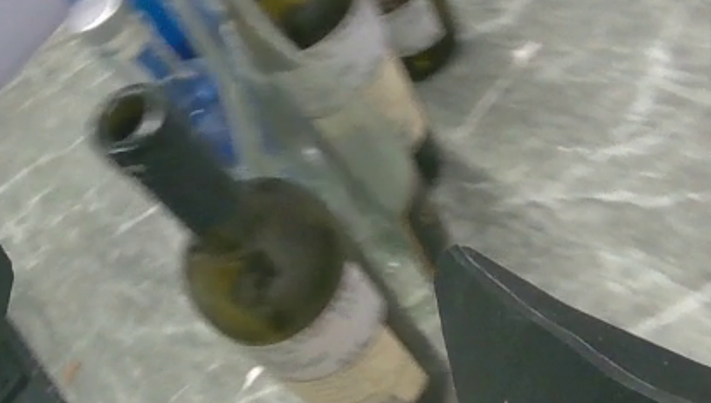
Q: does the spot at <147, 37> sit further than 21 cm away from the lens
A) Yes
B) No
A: A
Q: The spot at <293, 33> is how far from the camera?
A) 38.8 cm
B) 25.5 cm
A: A
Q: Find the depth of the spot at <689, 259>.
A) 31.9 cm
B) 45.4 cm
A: B
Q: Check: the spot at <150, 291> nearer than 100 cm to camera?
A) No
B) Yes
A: B
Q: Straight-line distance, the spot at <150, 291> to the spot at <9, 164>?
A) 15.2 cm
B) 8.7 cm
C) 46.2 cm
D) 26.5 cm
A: D
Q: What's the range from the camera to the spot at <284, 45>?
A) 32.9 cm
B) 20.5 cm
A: A
